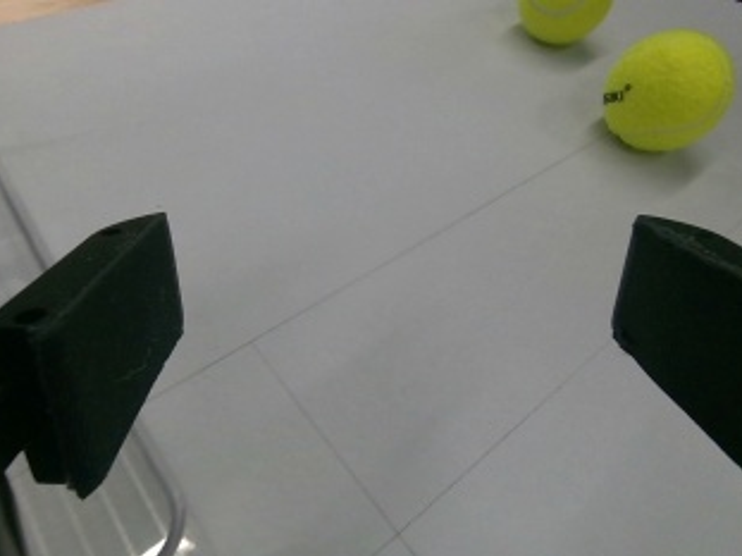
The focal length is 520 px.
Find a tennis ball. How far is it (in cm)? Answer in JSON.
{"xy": [669, 89], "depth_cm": 27.5}
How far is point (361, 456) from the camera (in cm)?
18.7
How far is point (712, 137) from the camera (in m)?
0.340
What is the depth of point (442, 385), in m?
0.208
